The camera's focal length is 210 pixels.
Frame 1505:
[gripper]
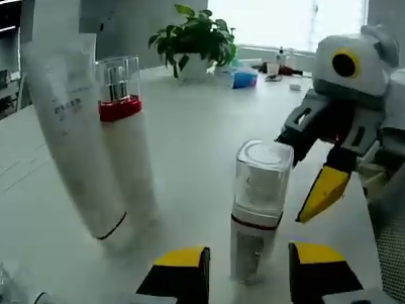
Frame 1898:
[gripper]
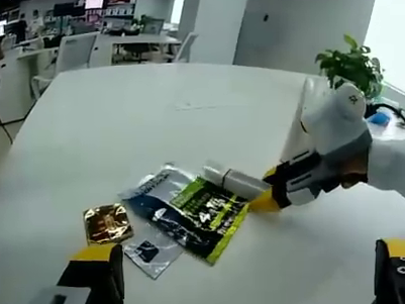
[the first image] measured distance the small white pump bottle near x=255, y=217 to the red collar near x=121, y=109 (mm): 126
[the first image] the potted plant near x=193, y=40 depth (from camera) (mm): 807
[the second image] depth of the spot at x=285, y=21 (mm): 2681
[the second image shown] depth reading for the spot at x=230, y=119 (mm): 546
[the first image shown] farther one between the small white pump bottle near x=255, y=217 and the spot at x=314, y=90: spot at x=314, y=90
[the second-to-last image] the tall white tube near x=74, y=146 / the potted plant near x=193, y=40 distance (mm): 818
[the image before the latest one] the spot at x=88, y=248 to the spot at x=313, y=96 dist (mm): 285
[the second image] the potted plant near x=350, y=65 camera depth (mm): 789
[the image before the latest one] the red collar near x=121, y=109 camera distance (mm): 159
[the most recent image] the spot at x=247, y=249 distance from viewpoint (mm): 239
